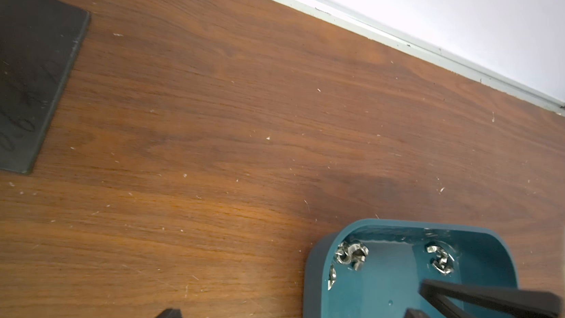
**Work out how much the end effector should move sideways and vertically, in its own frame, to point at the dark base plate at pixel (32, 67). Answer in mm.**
left by 210 mm, up by 83 mm

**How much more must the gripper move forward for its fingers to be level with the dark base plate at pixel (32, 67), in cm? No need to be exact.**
15 cm

